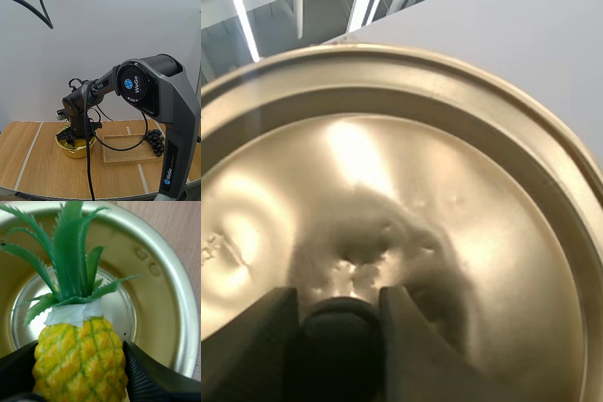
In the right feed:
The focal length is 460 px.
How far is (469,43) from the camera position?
0.41 m

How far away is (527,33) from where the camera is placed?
0.43 meters

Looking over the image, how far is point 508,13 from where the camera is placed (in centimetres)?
42.5

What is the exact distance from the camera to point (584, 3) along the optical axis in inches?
17.19

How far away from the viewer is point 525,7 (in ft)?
1.40

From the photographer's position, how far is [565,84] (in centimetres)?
43.2

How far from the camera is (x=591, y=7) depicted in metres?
0.44

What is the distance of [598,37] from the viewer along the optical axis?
0.44 meters

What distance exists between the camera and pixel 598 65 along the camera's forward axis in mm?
437
